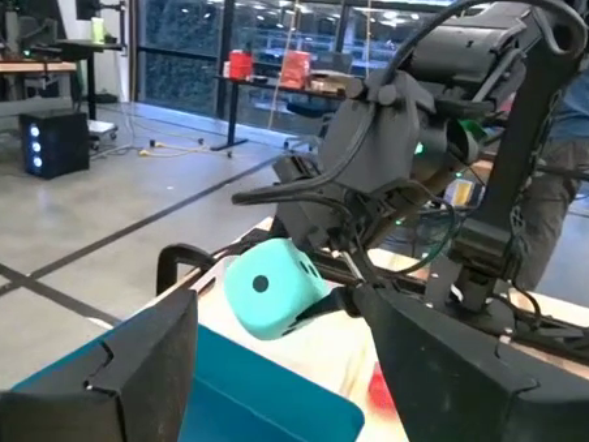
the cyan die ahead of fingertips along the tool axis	10in
